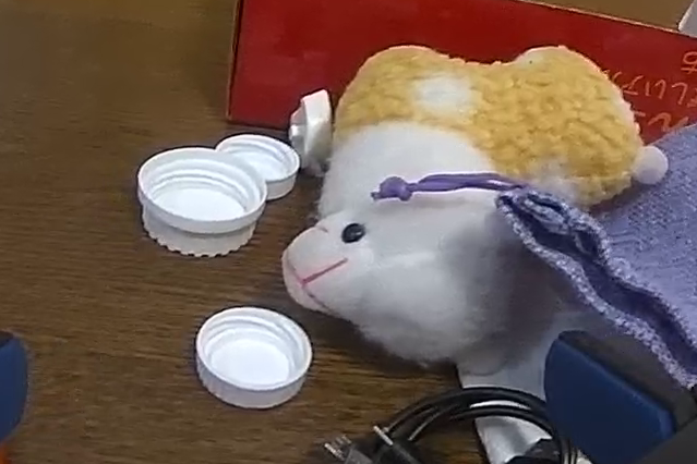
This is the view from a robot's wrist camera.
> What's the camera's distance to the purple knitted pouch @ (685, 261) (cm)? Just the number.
23.2
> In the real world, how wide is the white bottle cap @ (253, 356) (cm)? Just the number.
3.1
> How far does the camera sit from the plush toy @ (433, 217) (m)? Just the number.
0.204
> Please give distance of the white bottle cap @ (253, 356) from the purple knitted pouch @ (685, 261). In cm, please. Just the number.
13.6
